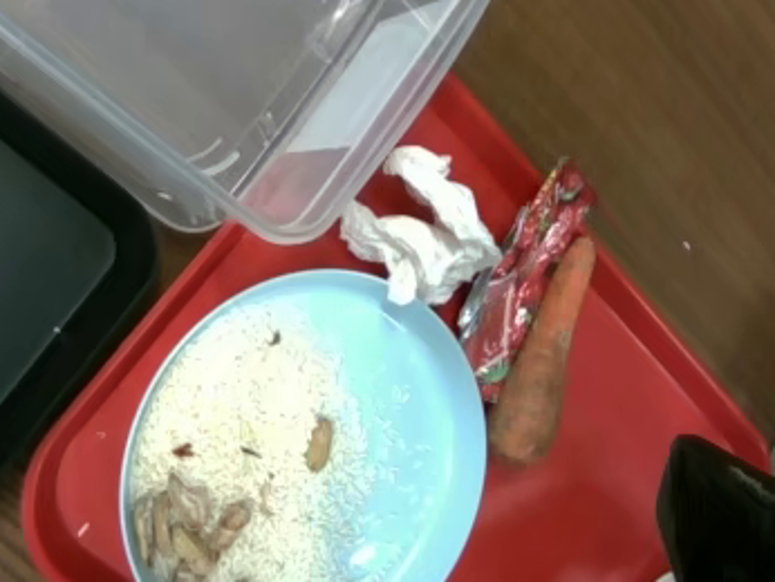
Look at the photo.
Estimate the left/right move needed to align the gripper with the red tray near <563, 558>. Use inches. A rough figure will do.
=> right: 6in
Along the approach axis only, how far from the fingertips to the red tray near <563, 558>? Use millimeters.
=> about 219mm
